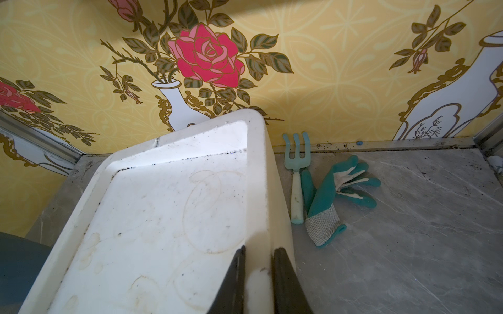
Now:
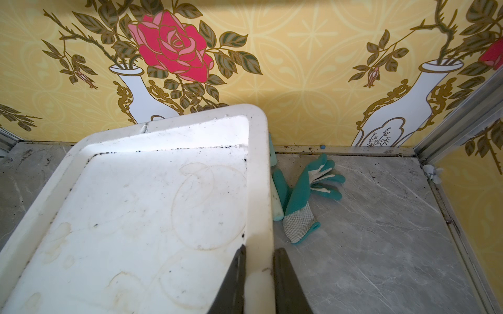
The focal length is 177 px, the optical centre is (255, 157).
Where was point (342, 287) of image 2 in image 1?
[394, 296]
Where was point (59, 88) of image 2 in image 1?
[112, 106]
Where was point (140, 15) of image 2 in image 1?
[177, 31]
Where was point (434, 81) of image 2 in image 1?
[500, 57]
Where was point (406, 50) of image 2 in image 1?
[462, 25]
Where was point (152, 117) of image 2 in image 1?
[189, 125]
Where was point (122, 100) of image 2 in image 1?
[163, 112]
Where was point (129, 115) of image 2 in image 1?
[168, 125]
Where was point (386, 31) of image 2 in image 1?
[436, 6]
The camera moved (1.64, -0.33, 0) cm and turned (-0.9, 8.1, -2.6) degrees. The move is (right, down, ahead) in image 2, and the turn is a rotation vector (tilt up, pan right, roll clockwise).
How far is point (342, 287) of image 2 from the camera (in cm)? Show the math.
In image 1: (394, 296)
Lens distortion: small, but non-square pixels can throw off triangulation
Estimated depth: about 30.2 cm
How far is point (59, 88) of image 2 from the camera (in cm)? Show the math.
In image 1: (112, 106)
Lens distortion: small
Corrected for the turn = (112, 106) rotated by (0.9, -8.1, 2.6) degrees = (67, 88)
Parallax in x = 67 - 59 = 8 px, too small to triangulate
Estimated depth: about 39.0 cm
